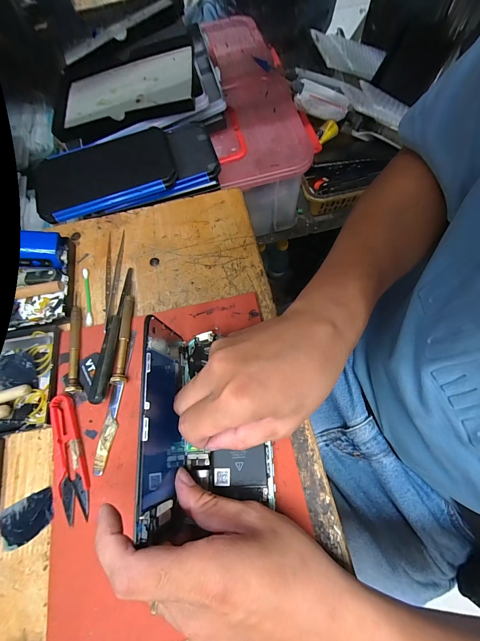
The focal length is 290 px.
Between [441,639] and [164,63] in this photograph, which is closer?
[441,639]

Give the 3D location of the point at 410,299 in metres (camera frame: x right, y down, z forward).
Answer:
(0.180, -0.022, 0.306)

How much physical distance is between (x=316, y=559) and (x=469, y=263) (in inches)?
9.55

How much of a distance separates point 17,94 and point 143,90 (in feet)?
1.279

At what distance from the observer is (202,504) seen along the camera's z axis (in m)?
0.202

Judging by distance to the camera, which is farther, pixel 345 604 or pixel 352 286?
pixel 352 286

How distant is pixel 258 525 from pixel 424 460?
0.730 feet

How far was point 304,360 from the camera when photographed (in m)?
0.193

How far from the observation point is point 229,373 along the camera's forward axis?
184mm

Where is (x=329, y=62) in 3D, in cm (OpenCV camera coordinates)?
(15.3, -44.0, 49.7)

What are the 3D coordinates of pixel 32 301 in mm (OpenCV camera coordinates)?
(-222, -20, 311)

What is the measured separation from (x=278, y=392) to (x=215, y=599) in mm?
111

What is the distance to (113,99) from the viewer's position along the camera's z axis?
15.14 inches

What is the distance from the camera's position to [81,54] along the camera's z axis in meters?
0.392

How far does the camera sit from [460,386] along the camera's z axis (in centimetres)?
25.7

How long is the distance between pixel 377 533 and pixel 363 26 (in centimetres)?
99.0

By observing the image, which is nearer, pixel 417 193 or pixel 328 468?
pixel 417 193

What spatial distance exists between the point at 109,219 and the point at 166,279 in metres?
0.115

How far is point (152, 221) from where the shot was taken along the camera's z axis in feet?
1.142

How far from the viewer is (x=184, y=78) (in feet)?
1.185

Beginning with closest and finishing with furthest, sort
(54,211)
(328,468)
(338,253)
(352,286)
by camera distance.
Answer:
(352,286) → (338,253) → (54,211) → (328,468)

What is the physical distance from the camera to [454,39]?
45.1 cm

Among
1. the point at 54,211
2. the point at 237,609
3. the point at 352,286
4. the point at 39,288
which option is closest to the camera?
the point at 237,609
